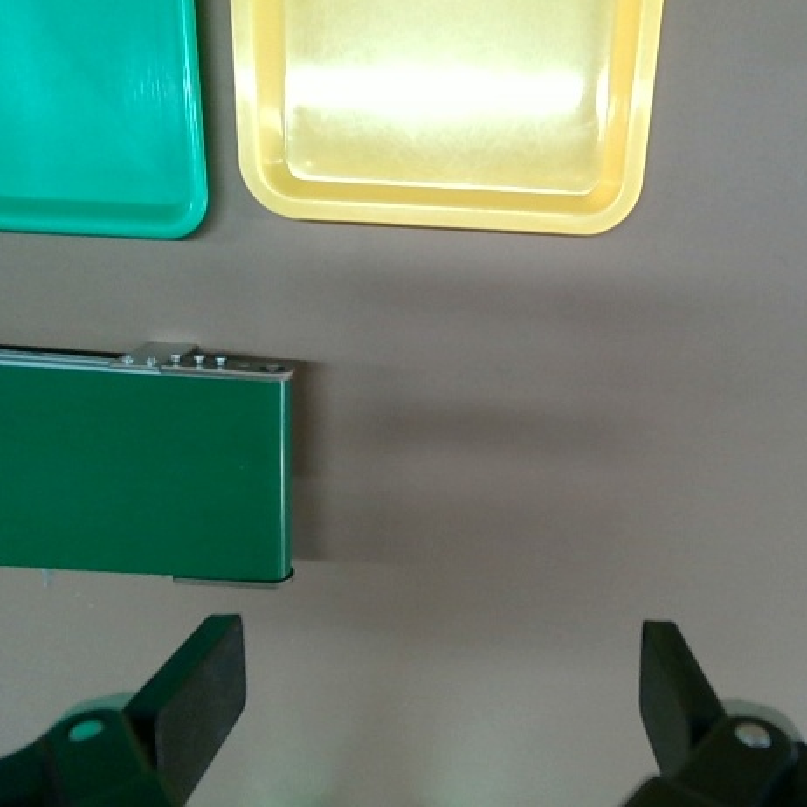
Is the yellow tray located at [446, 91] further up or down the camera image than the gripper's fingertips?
The yellow tray located at [446, 91] is further up in the camera image.

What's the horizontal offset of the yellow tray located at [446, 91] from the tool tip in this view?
My estimate is 0.018 metres left.

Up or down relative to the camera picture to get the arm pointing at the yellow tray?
Shift up.

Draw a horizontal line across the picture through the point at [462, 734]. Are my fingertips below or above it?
The fingertips appear above the point at [462, 734] in the picture.

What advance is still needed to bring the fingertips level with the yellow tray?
Around 0.317 metres to go.

